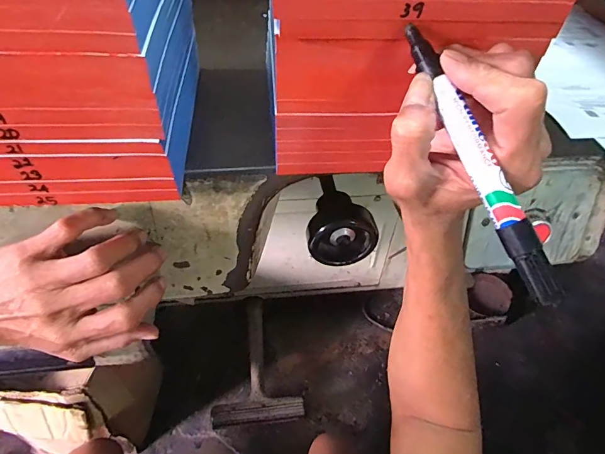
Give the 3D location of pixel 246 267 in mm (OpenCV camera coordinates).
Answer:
(-49, 36, 345)

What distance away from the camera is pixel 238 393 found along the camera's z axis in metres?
1.031

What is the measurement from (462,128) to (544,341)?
1222 mm

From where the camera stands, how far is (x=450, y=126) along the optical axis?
0.667 ft

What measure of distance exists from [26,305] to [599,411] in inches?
57.03

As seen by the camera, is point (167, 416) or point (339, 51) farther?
point (167, 416)

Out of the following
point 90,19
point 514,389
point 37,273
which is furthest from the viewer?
point 514,389

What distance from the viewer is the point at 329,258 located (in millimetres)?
385

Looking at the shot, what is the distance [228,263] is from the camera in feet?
1.097

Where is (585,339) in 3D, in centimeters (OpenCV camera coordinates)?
(93.5, 37.2, 128.1)

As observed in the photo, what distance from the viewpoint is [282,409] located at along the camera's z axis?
2.952ft

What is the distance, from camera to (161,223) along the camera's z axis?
0.311 meters

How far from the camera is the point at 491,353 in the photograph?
1189 millimetres

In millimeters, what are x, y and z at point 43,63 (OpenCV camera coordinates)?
(-132, -83, 198)

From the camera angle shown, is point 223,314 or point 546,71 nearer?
point 546,71

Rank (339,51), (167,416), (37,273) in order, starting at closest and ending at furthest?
1. (339,51)
2. (37,273)
3. (167,416)

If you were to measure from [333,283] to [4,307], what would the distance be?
2.980ft

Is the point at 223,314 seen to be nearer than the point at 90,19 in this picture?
No

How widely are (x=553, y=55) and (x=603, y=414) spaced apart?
1.140 meters

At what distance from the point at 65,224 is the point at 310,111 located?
182mm

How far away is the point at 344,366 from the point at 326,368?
5.2 cm

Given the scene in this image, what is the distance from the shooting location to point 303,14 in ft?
0.679

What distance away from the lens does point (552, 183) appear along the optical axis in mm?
340
